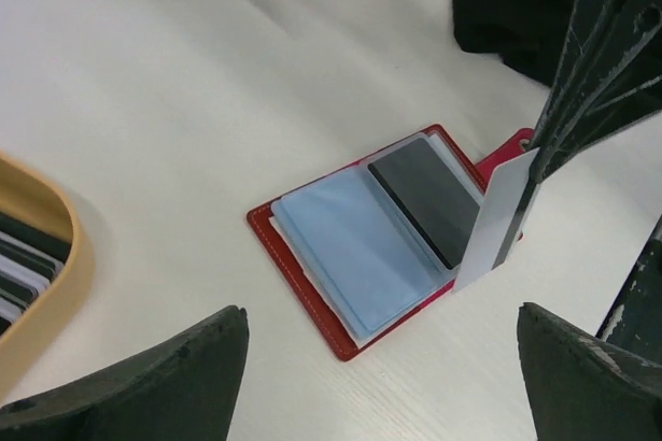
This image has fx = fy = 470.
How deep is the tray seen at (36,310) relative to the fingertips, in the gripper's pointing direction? roughly 0.025m
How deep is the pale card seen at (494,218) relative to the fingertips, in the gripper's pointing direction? roughly 0.084m
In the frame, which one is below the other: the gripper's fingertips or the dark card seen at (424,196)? the gripper's fingertips
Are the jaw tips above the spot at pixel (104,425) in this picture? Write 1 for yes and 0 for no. 1
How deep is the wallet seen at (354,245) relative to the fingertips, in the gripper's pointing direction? roughly 0.101m
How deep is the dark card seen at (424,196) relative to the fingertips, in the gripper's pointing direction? roughly 0.144m
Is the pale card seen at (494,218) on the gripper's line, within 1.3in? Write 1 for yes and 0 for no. 0
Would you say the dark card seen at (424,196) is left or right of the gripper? right
